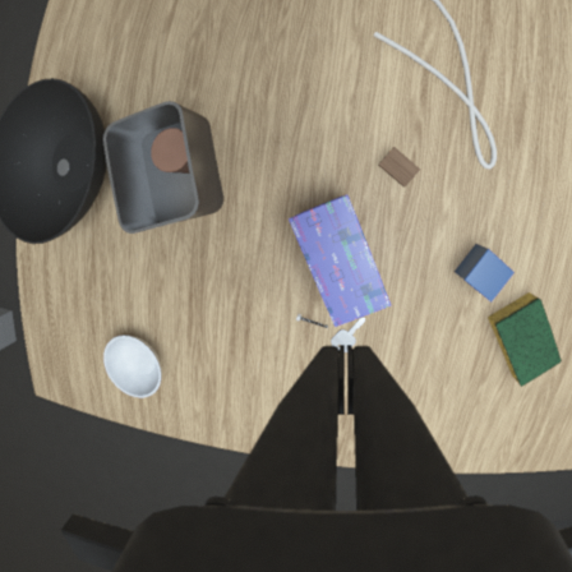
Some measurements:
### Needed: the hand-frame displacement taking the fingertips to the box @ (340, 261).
Left: 0.2 inches / up: 0.0 inches / forward: 8.4 inches.

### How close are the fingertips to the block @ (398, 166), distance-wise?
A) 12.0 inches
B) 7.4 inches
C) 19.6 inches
A

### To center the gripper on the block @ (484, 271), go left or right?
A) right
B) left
A

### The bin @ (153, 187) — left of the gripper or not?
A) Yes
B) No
A

